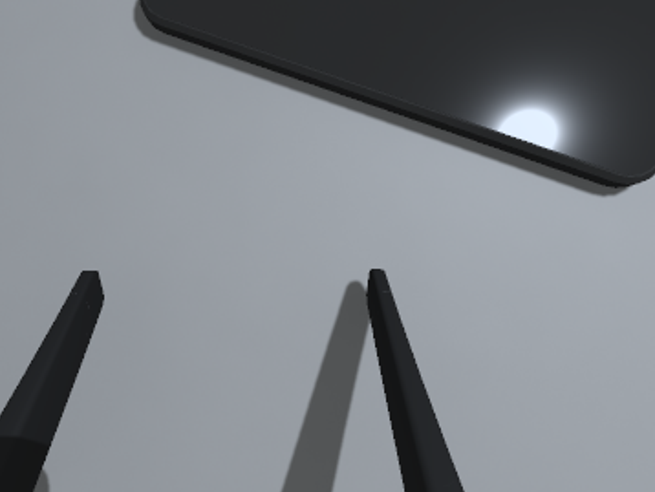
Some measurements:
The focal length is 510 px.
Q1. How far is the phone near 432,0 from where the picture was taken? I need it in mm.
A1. 134 millimetres.

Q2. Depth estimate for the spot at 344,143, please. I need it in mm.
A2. 139 millimetres.

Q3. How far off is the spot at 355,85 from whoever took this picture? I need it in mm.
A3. 132 millimetres.

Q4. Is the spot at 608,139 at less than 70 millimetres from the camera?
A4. Nope.

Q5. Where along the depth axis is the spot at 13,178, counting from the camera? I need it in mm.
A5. 135 millimetres.

